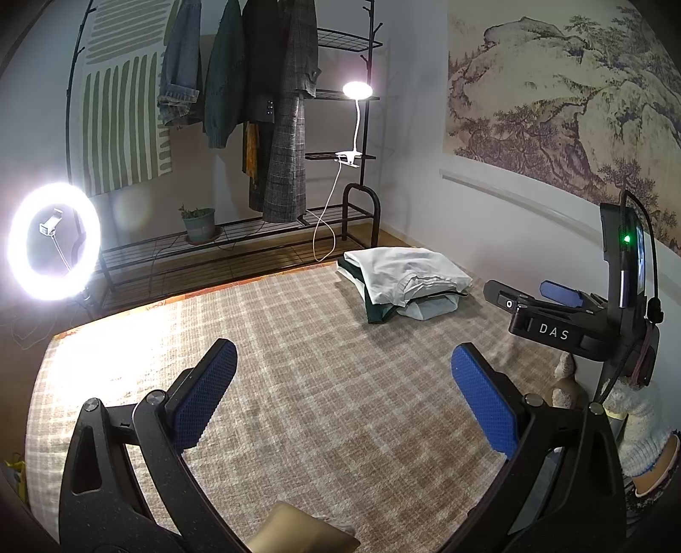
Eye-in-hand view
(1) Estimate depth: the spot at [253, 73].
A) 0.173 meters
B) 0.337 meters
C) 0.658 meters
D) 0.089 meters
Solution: C
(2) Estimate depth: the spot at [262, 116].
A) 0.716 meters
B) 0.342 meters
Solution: A
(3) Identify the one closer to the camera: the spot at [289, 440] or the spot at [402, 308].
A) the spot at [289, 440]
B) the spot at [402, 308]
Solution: A
